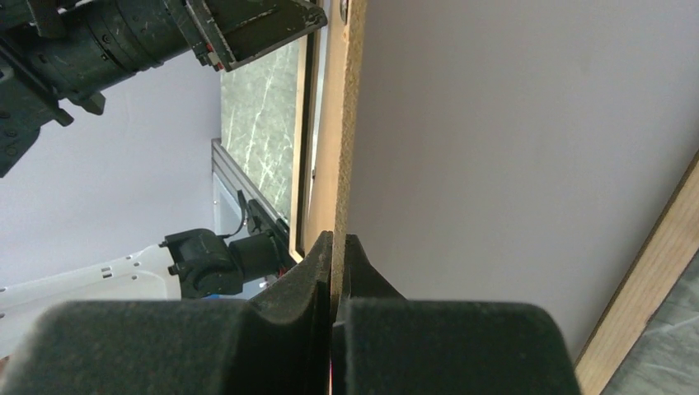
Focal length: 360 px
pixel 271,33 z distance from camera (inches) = 10.3
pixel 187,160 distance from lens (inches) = 27.2
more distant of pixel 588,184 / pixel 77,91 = pixel 77,91
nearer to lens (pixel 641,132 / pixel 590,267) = pixel 641,132
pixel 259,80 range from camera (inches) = 19.4
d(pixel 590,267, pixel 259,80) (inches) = 17.4
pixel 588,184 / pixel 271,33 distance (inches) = 9.0
